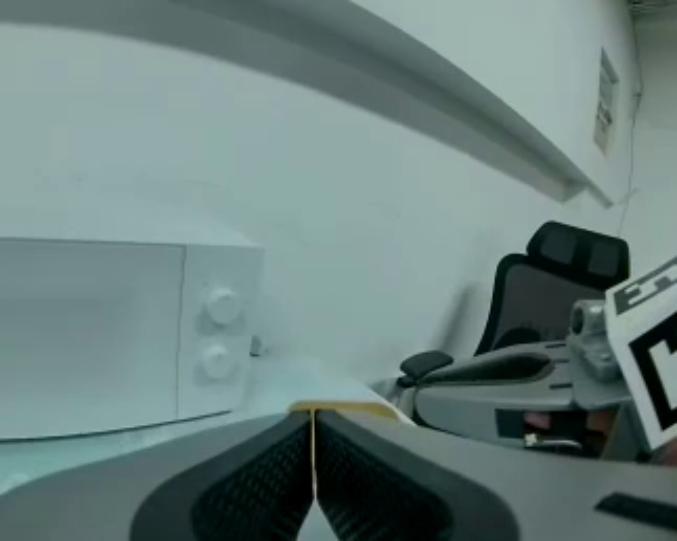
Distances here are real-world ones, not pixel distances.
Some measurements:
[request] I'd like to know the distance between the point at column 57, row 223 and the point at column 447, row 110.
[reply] 105.9 centimetres
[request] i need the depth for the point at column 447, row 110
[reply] 94.3 centimetres
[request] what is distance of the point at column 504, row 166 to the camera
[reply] 120.7 centimetres
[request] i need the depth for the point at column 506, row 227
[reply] 134.9 centimetres
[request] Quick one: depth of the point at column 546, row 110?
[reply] 103.1 centimetres
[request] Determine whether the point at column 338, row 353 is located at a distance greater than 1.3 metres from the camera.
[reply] no
